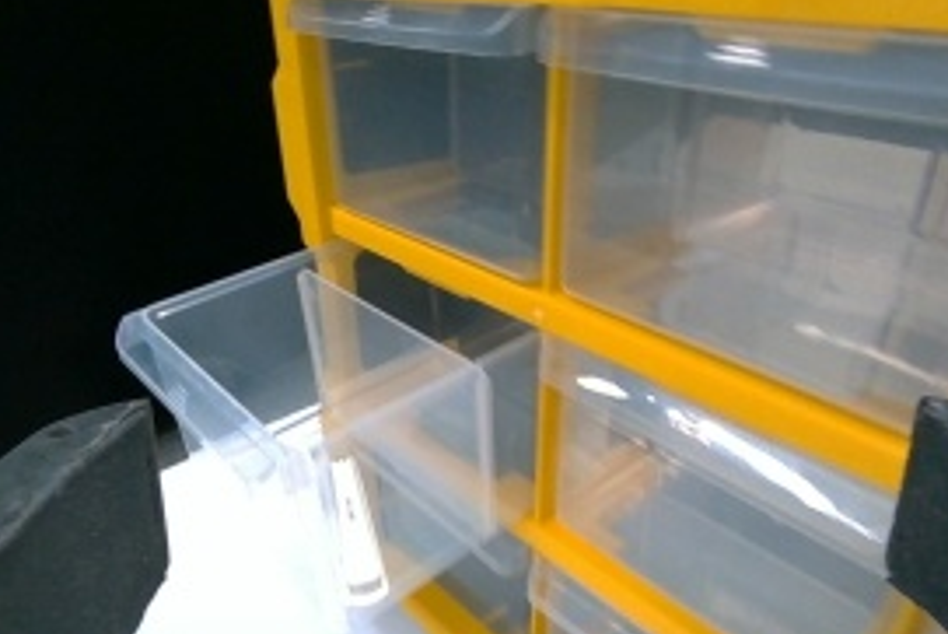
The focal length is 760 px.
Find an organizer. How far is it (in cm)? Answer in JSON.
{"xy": [718, 201], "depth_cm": 19.0}
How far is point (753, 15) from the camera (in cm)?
15.6
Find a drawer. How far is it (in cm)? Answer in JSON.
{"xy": [732, 523], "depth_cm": 22.1}
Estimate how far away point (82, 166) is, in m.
0.711
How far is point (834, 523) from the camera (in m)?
0.185
